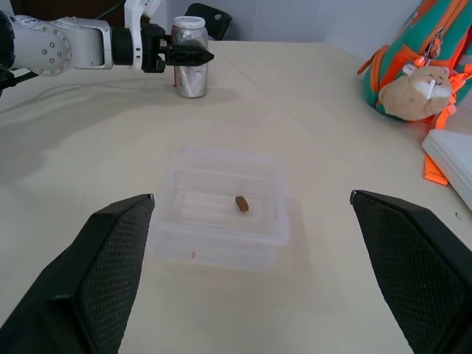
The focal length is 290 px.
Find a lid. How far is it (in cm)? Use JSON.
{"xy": [187, 22], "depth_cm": 40.2}
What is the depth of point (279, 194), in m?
0.274
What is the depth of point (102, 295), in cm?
6.3
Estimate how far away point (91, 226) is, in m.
0.071
